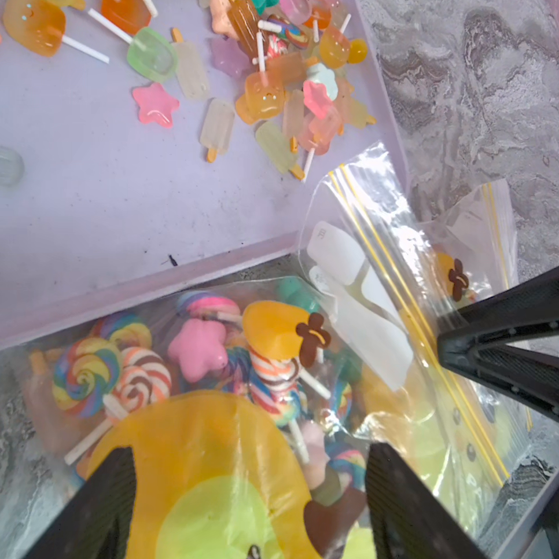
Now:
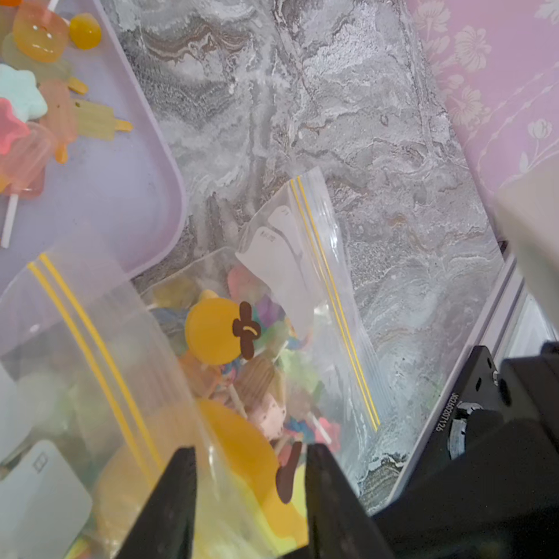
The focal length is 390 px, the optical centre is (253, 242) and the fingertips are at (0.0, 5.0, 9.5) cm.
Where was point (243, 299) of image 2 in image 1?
[456, 257]
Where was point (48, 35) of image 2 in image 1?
[342, 49]
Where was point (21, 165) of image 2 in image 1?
[324, 129]
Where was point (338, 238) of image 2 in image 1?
[514, 243]
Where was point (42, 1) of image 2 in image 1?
[338, 27]
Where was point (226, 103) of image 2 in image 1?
[429, 119]
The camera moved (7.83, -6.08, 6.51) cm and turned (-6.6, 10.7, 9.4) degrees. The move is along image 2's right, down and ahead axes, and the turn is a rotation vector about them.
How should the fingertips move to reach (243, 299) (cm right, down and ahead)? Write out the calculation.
In image 1: (456, 257)
Lens distortion: small
Without the rotation = (456, 257) rotated by (6.6, -10.7, -9.4) degrees = (368, 187)
Disparity in x = 368 − 243 = 125 px
Pixels from centre = 368 − 253 = 115 px
Depth = (focal length × move right − pixels from centre × move ahead) ÷ disparity = (390 × 7.83 − 115 × 6.51) ÷ 125 = (3053.7 − 748.65) ÷ 125 = 2305.05 ÷ 125 = 18.4 cm
Right of the camera ≈ -0.4 cm
Down from the camera ≈ 2.5 cm
From the fingertips = (right, down, depth) − fingertips = (-0.4, 2.5, 18.4) − (0.0, 5.0, 9.5) = (-0.4, -2.5, 8.9) cm
Between the fingers? no
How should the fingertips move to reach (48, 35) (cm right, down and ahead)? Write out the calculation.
In image 1: (342, 49)
Lens distortion: small
Without the rotation = (342, 49) rotated by (6.6, -10.7, -9.4) degrees = (234, -13)
Disparity in x = 234 − 48 = 186 px
Pixels from centre = 234 − 253 = -19 px
Depth = (focal length × move right − pixels from centre × move ahead) ÷ disparity = (390 × 7.83 − (-19) × 6.51) ÷ 186 = (3053.7 − (-123.69)) ÷ 186 = 3177.39 ÷ 186 = 17.1 cm
Right of the camera ≈ -9.0 cm
Down from the camera ≈ -8.6 cm
From the fingertips = (right, down, depth) − fingertips = (-9.0, -8.6, 17.1) − (0.0, 5.0, 9.5) = (-9.0, -13.6, 7.6) cm
Between the fingers? no
